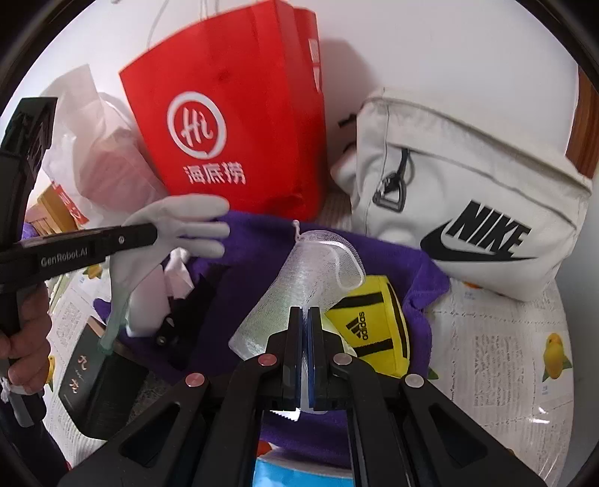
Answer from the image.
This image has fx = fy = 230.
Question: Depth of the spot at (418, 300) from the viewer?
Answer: It's about 183 millimeters away.

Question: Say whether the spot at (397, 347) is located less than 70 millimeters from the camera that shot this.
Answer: no

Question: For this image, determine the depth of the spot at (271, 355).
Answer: Around 80 millimeters.

